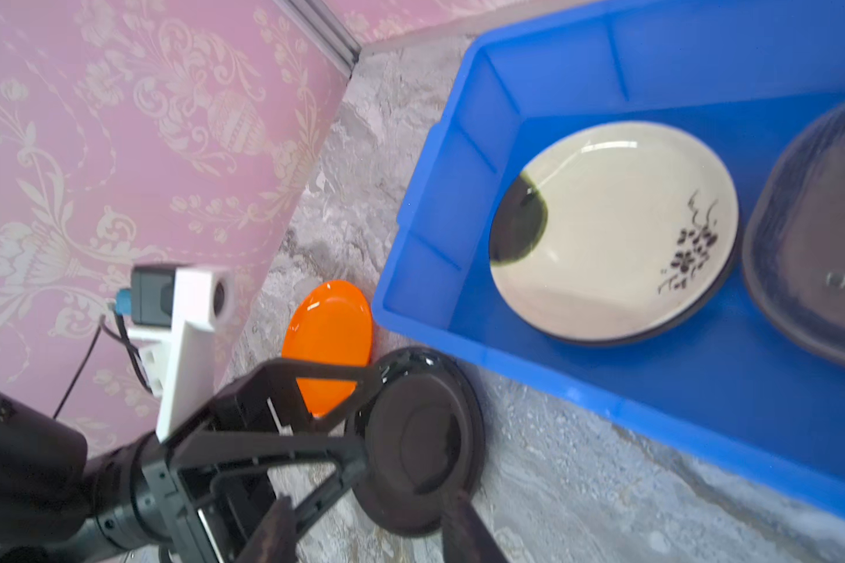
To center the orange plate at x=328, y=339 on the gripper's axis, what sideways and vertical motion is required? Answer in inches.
left 1.8 in / down 6.5 in

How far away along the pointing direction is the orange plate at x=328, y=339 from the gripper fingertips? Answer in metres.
0.331 m

